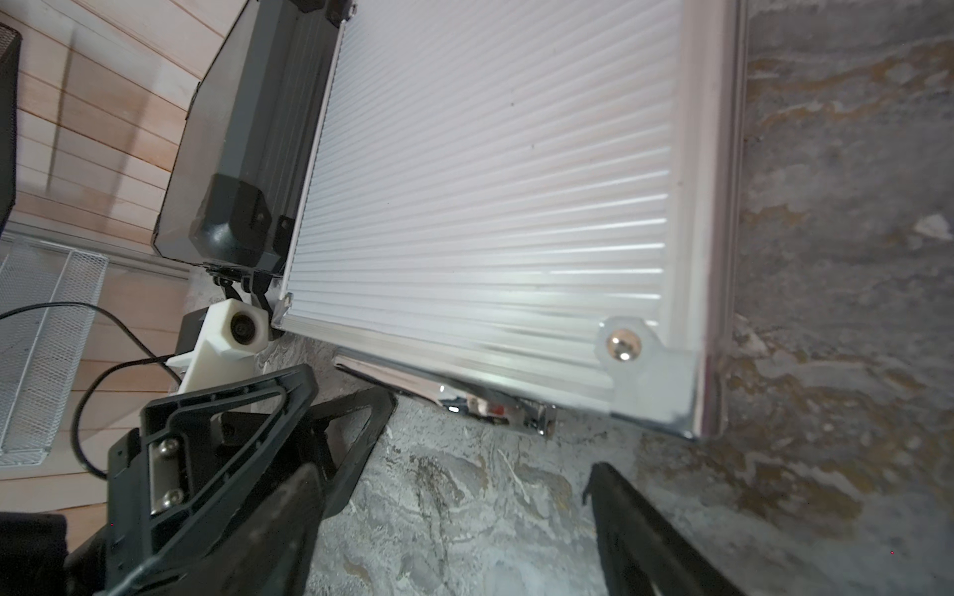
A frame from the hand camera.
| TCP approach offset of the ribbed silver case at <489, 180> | 5 cm |
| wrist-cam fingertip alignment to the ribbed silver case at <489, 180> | 1 cm to the right, 7 cm up |
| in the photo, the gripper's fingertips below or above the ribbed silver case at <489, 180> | below |
